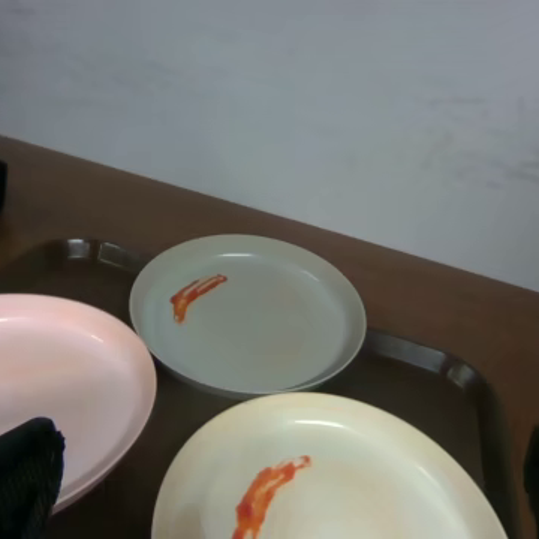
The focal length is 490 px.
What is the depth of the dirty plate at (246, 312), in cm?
39.7
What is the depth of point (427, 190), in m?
0.587
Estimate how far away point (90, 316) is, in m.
0.347
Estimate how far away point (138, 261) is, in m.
0.451
